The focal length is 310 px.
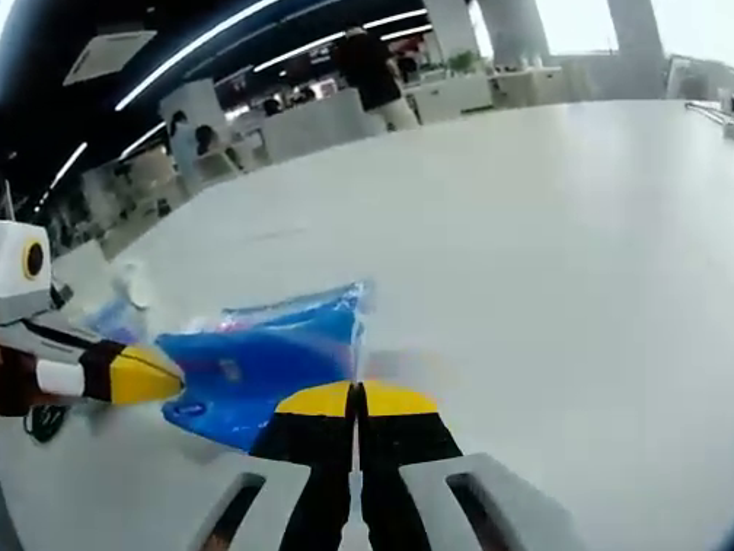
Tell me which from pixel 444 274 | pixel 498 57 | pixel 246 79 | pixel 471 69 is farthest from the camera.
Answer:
pixel 498 57

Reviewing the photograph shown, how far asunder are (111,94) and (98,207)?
1.907 metres

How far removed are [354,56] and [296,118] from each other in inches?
60.34

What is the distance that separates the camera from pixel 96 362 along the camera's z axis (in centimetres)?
12.5

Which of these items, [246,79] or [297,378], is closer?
[297,378]

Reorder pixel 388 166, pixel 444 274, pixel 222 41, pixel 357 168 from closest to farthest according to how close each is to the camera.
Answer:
pixel 444 274
pixel 388 166
pixel 357 168
pixel 222 41

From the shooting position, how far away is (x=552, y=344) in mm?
165

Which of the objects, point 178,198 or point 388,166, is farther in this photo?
point 178,198

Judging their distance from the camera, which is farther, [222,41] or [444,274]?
[222,41]

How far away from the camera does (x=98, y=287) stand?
0.547 meters

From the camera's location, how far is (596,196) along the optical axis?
272 mm

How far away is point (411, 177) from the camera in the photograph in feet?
1.560

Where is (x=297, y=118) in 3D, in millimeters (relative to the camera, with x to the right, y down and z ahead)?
(-278, -635, 1120)

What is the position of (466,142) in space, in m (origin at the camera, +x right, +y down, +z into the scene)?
(0.206, -0.264, 0.560)

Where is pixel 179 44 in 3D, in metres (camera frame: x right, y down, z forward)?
(-2.512, -3.060, 2.703)

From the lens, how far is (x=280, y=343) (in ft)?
0.485

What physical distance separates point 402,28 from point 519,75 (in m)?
3.000

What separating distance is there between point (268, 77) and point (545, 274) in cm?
367.6

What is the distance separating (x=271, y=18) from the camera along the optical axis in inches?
135.31

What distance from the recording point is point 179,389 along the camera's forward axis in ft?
0.530

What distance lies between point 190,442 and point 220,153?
288.5cm

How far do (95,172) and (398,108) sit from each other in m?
4.940

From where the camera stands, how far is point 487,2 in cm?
362.3
